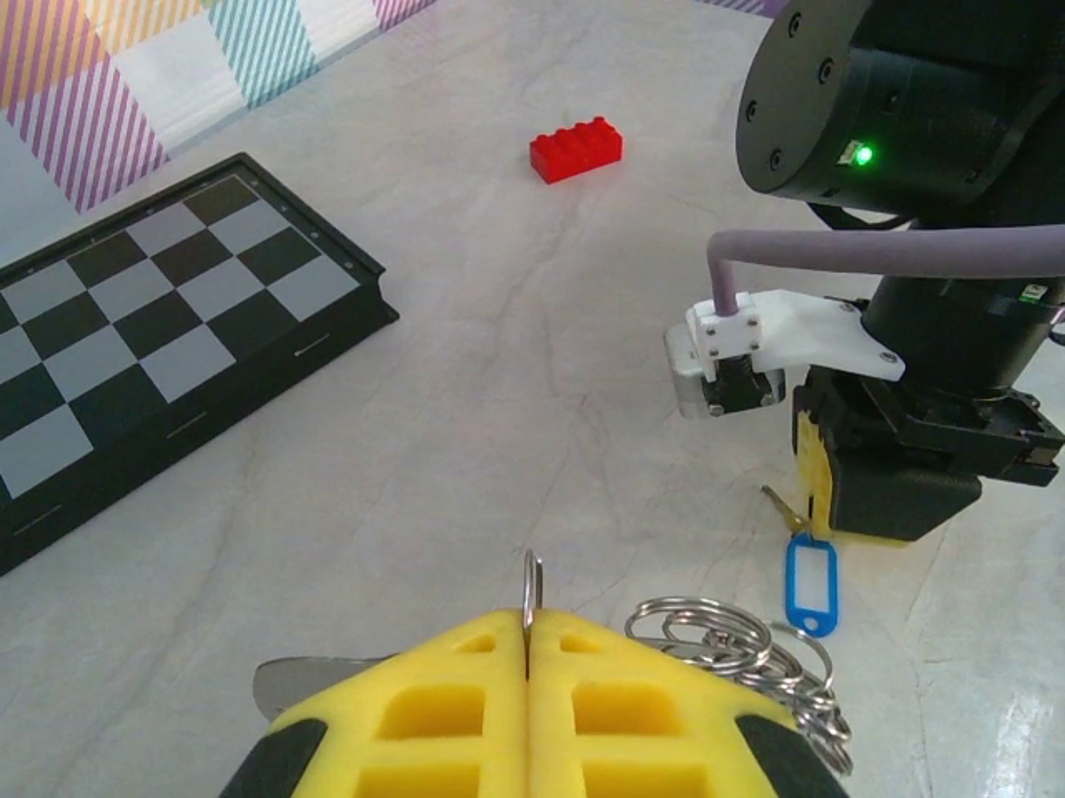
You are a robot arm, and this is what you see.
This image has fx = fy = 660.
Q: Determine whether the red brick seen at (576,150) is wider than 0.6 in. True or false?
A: true
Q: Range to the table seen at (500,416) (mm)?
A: That's 366 mm.
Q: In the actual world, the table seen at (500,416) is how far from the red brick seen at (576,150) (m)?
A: Looks like 0.232 m.
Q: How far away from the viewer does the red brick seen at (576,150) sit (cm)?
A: It's about 48.2 cm away.
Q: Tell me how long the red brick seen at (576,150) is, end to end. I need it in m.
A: About 0.071 m, I think.
